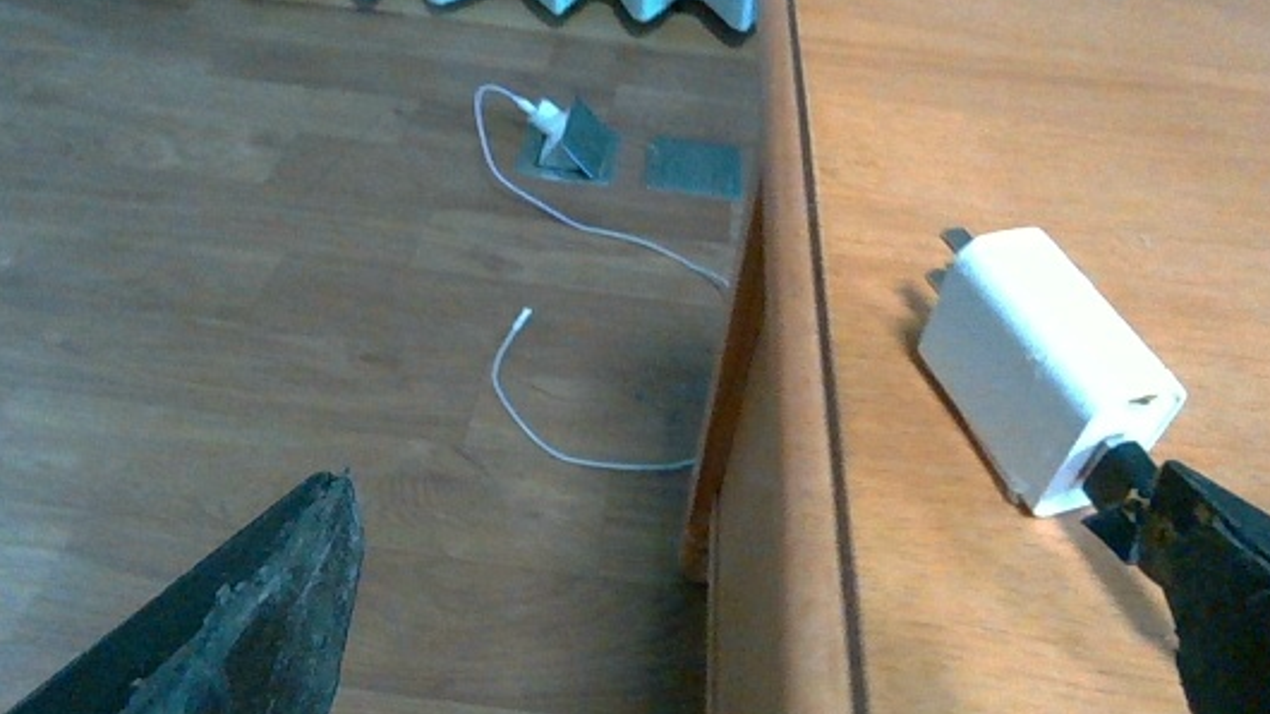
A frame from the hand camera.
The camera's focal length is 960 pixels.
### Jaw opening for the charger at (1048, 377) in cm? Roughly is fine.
About 5 cm.

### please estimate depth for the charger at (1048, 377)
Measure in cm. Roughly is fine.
About 18 cm.

